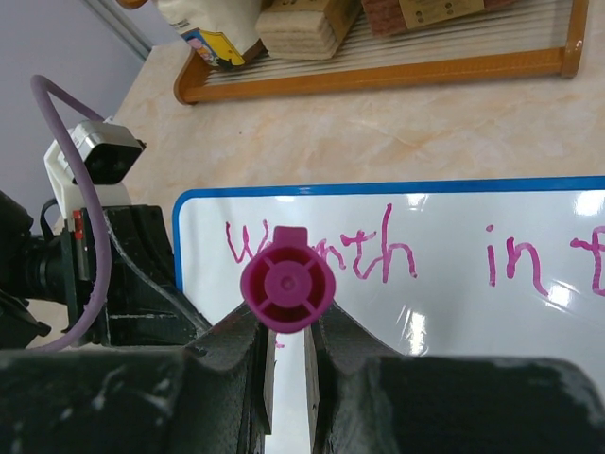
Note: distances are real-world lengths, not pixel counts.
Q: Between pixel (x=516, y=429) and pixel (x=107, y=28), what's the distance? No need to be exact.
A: Estimated: 881 millimetres.
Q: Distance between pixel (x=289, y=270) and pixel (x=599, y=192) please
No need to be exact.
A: 145 millimetres or so.
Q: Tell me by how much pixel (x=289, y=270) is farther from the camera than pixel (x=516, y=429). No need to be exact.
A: Around 43 millimetres, I think.
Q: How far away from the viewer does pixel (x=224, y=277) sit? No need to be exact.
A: Estimated at 240 millimetres.
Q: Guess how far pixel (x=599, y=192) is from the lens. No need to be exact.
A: The depth is 148 millimetres.
